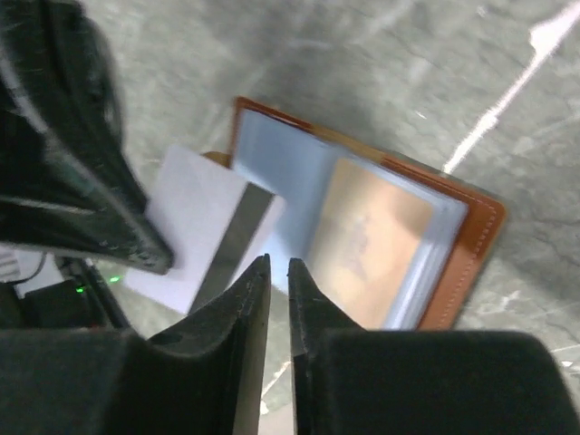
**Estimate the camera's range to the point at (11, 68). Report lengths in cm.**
13.7

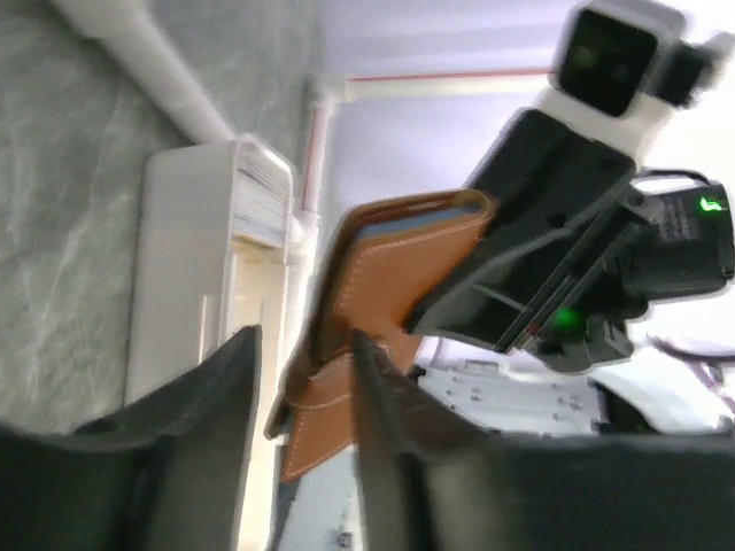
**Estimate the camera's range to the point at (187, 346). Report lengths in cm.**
25.9

